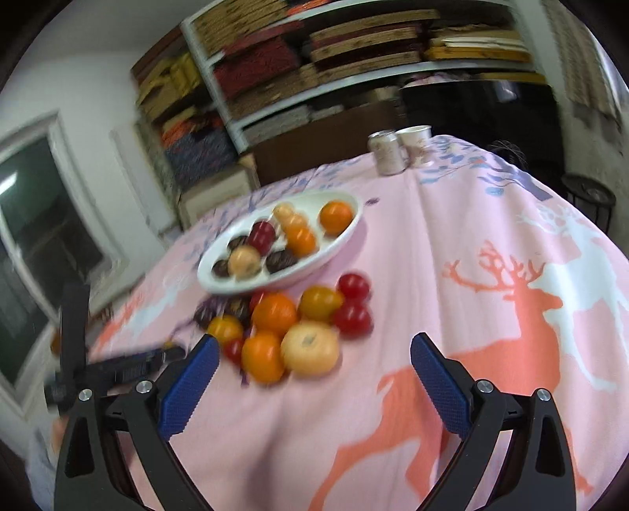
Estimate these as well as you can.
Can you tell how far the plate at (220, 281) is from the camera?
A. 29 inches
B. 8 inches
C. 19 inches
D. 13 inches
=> D
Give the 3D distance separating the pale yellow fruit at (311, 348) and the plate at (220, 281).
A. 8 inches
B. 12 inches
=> A
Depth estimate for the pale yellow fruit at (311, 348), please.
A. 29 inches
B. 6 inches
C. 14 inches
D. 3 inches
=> B
